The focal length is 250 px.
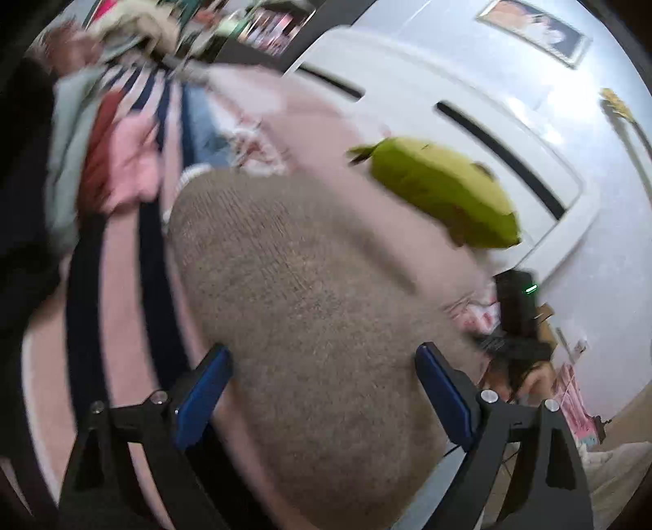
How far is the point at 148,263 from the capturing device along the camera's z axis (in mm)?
170

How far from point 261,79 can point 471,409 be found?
3.633ft

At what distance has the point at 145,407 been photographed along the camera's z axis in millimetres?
60

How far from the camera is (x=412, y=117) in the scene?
26.28 inches

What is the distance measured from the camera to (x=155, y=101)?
41.5cm

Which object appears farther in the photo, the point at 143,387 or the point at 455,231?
the point at 455,231

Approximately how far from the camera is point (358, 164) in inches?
19.06

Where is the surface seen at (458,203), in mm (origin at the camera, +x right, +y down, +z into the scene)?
(235, -127, 383)

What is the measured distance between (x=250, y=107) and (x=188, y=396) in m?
0.771

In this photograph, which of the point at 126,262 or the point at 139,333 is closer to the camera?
the point at 139,333

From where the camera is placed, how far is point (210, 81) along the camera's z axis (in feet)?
2.182

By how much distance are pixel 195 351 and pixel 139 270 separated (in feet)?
0.288

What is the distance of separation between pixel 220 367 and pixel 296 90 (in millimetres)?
995

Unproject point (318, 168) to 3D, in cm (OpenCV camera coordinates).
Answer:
(-1.2, -19.6, 43.2)

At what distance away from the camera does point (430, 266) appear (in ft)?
1.113

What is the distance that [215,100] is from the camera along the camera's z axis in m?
0.636

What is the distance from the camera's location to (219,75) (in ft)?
2.213

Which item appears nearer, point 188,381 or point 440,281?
point 188,381

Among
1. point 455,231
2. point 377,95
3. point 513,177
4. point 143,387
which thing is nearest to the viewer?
point 143,387

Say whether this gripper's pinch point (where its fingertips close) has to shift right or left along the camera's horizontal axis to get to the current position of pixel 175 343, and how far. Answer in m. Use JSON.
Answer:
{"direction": "left", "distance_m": 0.100}

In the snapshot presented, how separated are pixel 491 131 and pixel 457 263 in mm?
503

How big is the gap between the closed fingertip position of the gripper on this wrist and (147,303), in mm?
133

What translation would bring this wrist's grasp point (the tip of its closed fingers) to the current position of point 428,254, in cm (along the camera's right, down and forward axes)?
(15.6, -6.6, 22.4)

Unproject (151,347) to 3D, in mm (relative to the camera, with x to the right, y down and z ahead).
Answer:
(-116, 48, 132)

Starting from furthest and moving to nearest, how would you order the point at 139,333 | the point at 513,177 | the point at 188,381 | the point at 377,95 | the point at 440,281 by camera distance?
the point at 377,95 → the point at 513,177 → the point at 440,281 → the point at 139,333 → the point at 188,381

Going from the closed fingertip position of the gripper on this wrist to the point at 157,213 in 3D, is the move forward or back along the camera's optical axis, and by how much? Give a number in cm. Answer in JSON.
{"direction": "forward", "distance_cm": 7.9}

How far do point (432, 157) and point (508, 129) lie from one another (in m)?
0.414
